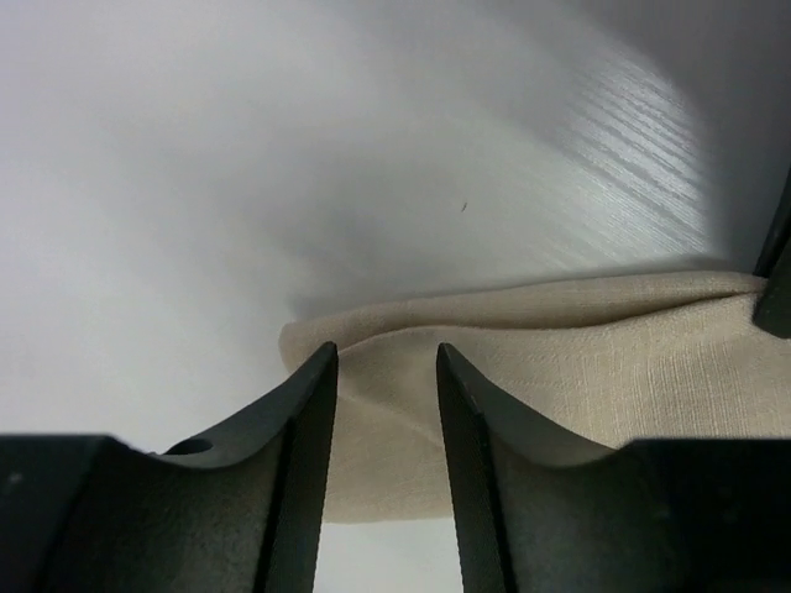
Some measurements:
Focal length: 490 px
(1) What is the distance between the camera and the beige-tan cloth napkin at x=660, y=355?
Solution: around 145 millimeters
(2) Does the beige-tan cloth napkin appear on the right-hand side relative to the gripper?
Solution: yes
